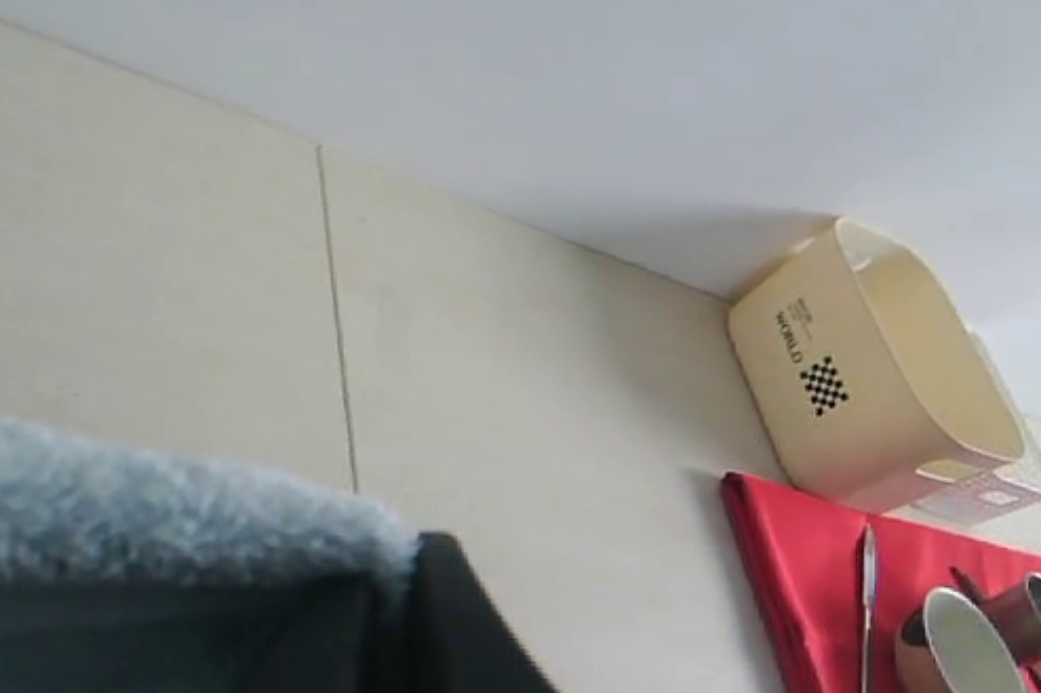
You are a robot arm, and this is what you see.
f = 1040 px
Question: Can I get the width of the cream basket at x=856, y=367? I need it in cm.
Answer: 22.5 cm wide.

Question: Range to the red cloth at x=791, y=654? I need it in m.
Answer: Roughly 0.813 m from the viewpoint.

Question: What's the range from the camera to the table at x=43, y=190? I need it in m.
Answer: Depth: 0.641 m.

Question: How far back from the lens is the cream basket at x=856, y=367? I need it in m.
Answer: Approximately 0.911 m.

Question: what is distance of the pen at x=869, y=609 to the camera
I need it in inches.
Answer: 35.7 in from the camera.

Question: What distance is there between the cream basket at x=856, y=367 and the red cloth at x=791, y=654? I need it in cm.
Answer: About 25.8 cm, straight-line.

